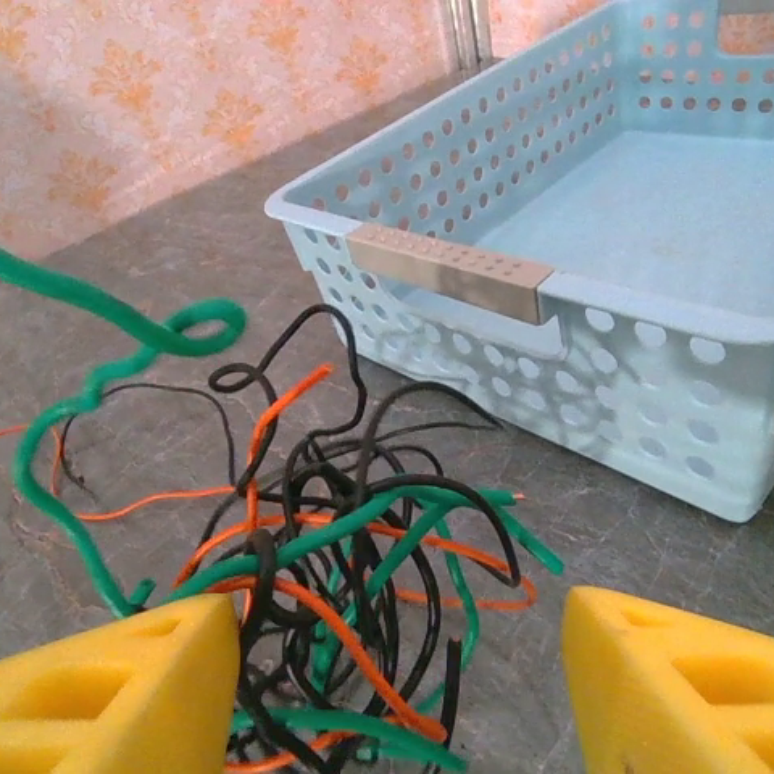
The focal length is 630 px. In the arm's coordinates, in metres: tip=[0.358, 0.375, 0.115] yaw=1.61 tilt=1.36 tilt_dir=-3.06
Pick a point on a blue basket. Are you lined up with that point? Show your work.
Blue basket: at (550, 308)
Where the gripper would land, going straight down: below the image
Gap right in the image ≈ 0.040 m
Gap up in the image ≈ 0.094 m
Image right, in the arm's axes = (cos(yaw), sin(yaw)) = (cos(1.61), sin(1.61)) = (-0.039, 0.999)
Image up, in the arm's axes = (-sin(yaw), cos(yaw)) = (-0.999, -0.039)
Move = gap right · image right + gap up · image up = 0.040 · (-0.039, 0.999) + 0.094 · (-0.999, -0.039) = (-0.095, 0.036) m
New position = tip + move = (0.358, 0.375) + (-0.095, 0.036) = (0.263, 0.411) m
Length of the move = √((-0.095)² + 0.036²) = 0.102 m
Lined up (within 0.02 m)? 0.102 ≥ 0.02, so no
